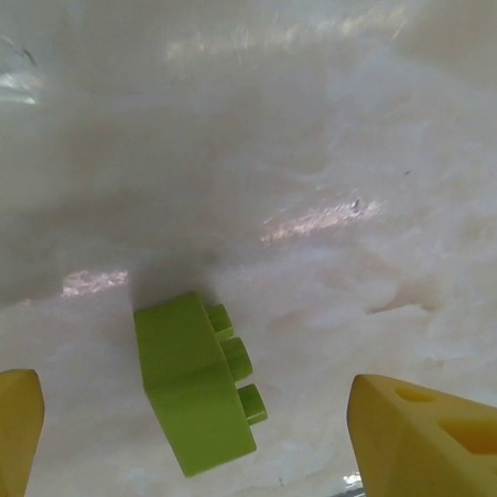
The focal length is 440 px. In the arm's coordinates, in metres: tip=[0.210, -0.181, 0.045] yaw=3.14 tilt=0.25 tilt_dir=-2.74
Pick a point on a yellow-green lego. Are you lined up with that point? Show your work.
Yellow-green lego: pixel (194, 387)
Where the gripper would land: (193, 388)
Error right in the picture ≈ 0.000 m
Error up in the picture ≈ 0.001 m
Picture right, in the arm's axes = (cos(yaw), sin(yaw)) = (cos(3.14), sin(3.14)) = (-1.000, 0.002)
Picture up, in the arm's axes = (-sin(yaw), cos(yaw)) = (-0.002, -1.000)
Move = error right * picture right + error up * picture up = 0.000 * (-1.000, 0.002) + 0.001 * (-0.002, -1.000) = (0.000, -0.001) m
Goal = tip + move = (0.210, -0.181) + (0.000, -0.001) = (0.210, -0.182) m
Distance to move = sqrt(0.000^2 + (-0.001)^2) = 0.001 m
Lined up (within 0.02 m)? 0.001 < 0.02, so yes
